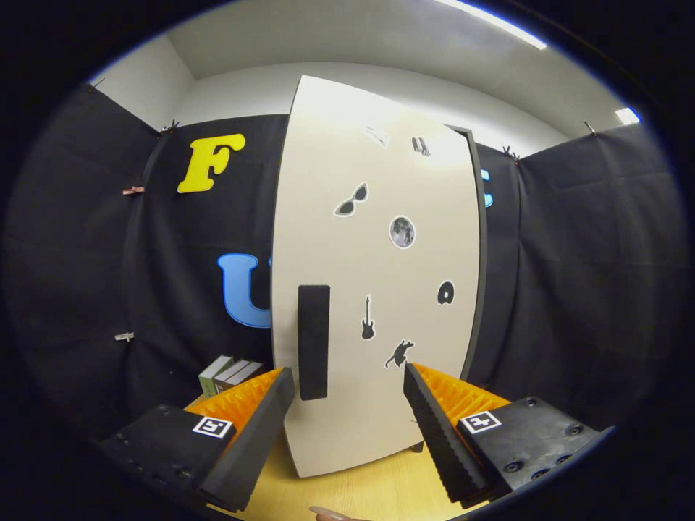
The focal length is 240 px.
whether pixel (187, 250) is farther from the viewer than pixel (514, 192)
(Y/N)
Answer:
N
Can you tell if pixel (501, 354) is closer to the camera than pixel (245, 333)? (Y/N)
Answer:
N
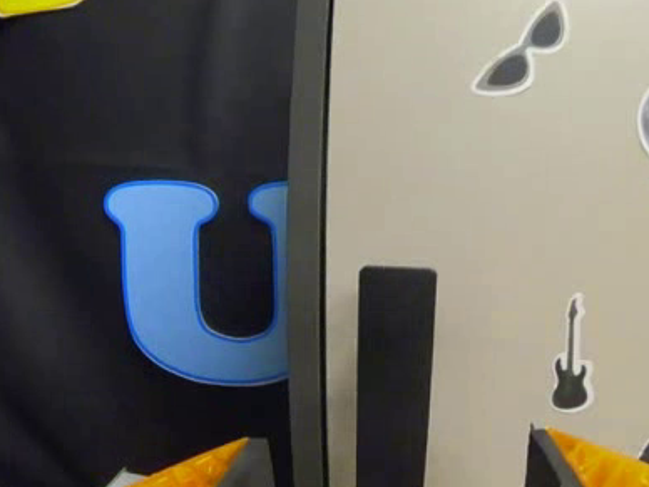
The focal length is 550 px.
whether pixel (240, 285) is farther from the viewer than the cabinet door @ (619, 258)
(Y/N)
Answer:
Y
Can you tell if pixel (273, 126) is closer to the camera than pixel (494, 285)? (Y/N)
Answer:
N
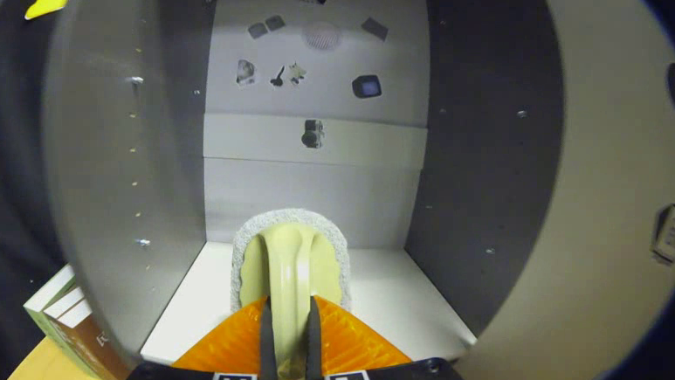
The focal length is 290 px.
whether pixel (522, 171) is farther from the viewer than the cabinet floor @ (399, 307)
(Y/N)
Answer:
N
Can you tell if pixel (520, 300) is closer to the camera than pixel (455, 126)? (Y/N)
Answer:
Y
